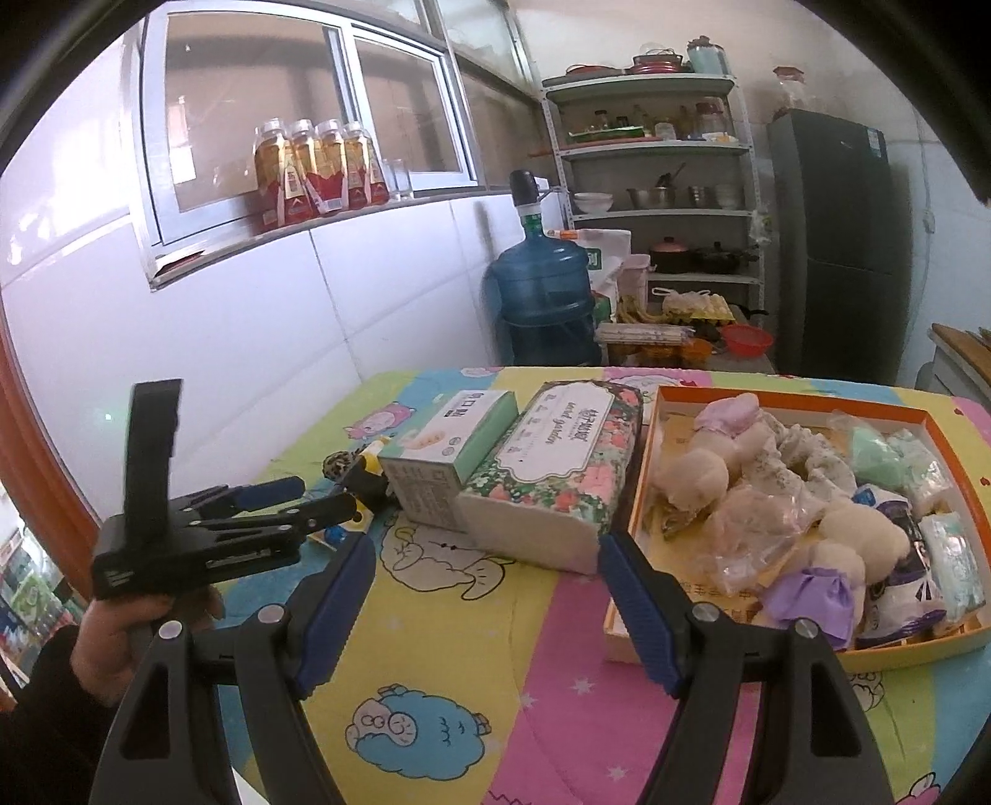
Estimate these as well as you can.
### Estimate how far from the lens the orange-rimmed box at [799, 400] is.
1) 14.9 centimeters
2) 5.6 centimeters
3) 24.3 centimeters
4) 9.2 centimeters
3)

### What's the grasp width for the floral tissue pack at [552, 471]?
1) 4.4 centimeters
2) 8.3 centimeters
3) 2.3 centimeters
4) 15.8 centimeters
2)

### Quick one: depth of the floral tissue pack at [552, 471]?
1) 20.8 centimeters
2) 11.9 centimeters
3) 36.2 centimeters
1)

